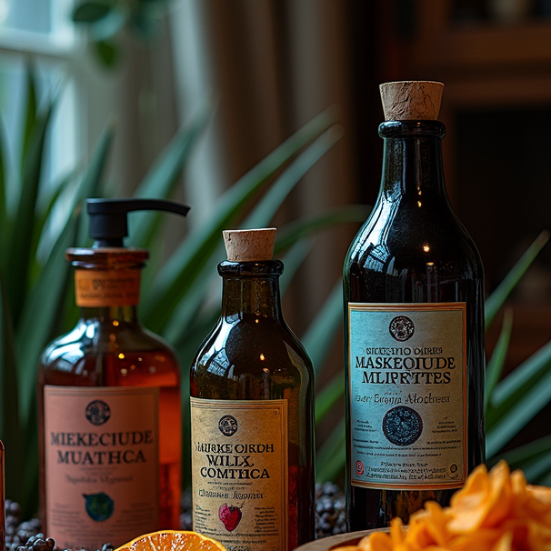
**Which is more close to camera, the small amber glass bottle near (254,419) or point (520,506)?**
point (520,506)

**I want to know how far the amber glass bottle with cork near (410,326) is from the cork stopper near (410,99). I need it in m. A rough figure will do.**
0.14

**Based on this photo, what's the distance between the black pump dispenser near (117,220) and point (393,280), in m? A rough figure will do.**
0.19

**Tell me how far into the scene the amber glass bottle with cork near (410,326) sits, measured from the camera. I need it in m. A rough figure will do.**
0.97

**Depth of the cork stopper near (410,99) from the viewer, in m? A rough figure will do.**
1.00

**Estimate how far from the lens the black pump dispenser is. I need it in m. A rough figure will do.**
1.07

